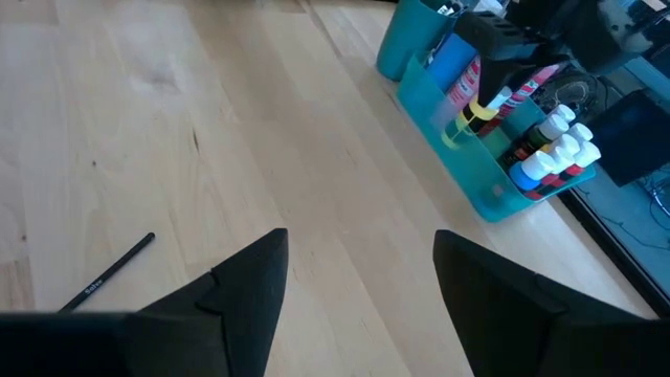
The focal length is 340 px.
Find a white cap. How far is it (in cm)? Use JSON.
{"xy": [538, 165], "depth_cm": 36.6}
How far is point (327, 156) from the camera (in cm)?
39.3
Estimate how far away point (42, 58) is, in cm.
33.0
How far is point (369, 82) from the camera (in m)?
0.51
